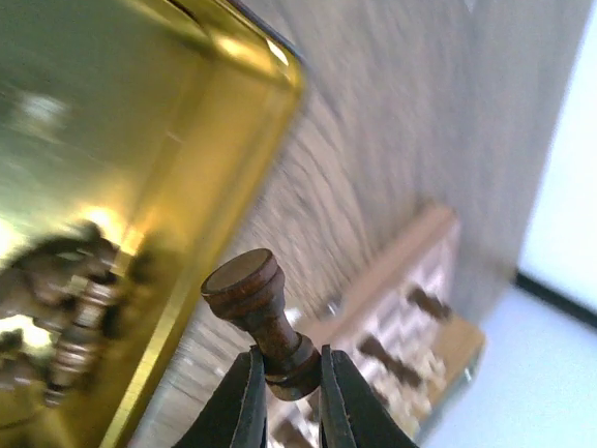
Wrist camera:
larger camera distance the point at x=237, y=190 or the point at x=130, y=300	the point at x=130, y=300
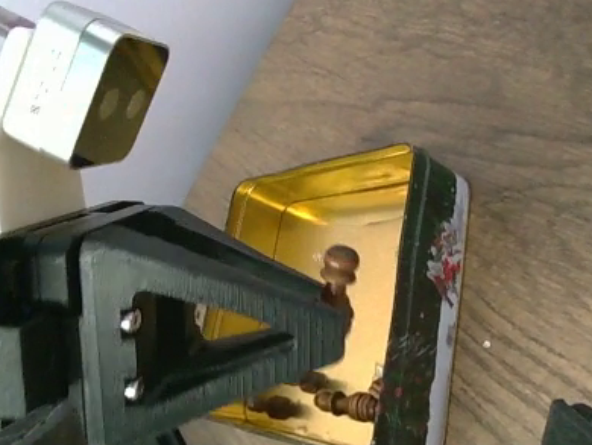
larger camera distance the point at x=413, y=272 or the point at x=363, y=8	the point at x=363, y=8
